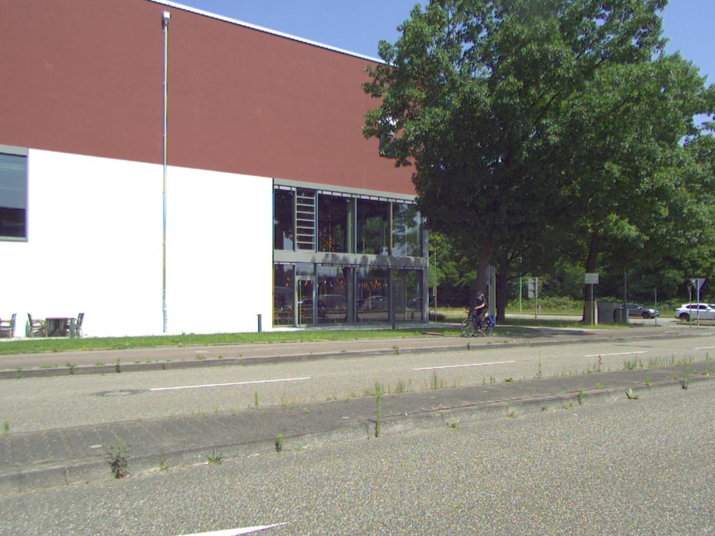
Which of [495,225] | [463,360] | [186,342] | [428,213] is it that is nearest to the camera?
[463,360]

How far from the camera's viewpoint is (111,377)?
1008 centimetres

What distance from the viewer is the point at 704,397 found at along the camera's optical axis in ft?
25.0

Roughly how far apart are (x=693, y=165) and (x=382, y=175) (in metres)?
19.5

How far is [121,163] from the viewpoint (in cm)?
2324

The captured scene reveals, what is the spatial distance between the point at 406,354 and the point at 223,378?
6.20 metres

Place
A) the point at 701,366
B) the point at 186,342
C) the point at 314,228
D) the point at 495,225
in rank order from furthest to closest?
the point at 314,228
the point at 495,225
the point at 186,342
the point at 701,366

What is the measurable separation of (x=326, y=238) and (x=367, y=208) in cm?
318

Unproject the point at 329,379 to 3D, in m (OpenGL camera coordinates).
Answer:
(-0.50, -1.92, -9.74)

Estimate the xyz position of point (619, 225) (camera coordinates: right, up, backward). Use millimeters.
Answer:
(14995, 2354, -32557)

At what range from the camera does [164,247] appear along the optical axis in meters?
24.1

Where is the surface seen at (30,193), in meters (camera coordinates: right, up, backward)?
(-13.01, 2.85, -21.15)

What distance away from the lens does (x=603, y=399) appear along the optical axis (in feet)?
24.4

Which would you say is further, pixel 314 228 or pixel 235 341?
pixel 314 228

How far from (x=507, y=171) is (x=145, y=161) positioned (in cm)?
1564

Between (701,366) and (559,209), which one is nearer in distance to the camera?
(701,366)

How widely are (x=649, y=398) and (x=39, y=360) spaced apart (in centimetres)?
1151

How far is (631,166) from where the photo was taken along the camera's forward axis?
23.3m

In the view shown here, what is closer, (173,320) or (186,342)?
(186,342)

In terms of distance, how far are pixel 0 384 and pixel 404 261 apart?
24.1 m

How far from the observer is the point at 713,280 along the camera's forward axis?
231 ft

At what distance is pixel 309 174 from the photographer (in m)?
28.4

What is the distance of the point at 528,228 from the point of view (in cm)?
2521
